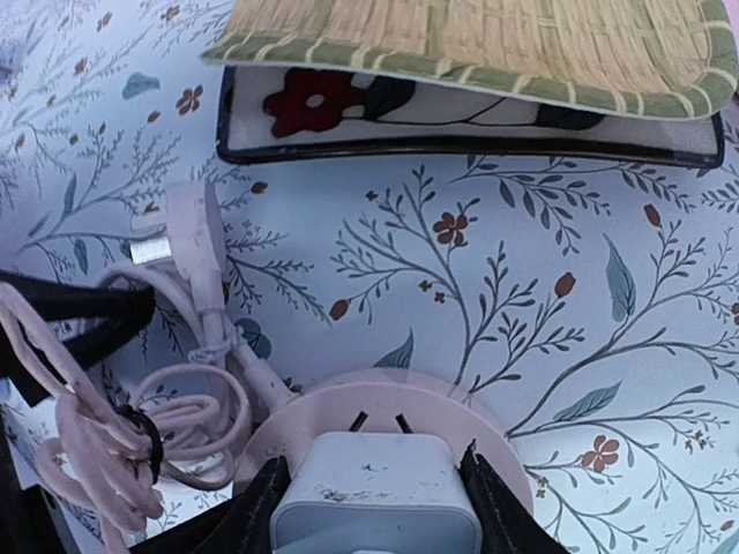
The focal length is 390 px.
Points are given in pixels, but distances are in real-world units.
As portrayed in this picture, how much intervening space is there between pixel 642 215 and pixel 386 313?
11.0cm

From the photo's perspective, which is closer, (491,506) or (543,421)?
(491,506)

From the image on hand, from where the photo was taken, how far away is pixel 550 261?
13.6 cm

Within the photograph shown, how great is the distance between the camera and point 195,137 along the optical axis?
0.167 m

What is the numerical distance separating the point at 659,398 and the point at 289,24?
0.202 metres

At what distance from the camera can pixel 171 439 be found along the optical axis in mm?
111

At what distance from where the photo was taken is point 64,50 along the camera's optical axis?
204 millimetres

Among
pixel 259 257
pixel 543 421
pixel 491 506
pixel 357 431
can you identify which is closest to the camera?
pixel 491 506

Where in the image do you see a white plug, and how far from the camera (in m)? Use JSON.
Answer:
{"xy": [377, 492], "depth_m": 0.071}

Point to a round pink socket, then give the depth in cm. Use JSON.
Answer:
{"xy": [381, 421], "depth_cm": 10.9}

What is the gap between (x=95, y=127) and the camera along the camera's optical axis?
0.182 metres

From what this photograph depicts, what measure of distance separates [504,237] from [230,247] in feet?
0.357

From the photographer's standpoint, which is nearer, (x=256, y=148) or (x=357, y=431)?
(x=357, y=431)

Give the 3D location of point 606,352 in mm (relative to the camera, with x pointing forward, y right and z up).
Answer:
(128, 88, -29)

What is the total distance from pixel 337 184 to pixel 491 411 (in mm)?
104

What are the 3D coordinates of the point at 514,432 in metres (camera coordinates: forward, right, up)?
(0.131, 0.053, -0.058)

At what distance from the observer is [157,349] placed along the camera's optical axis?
15.8 cm

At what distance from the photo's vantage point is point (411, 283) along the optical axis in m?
0.143

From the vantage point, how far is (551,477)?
0.126 meters
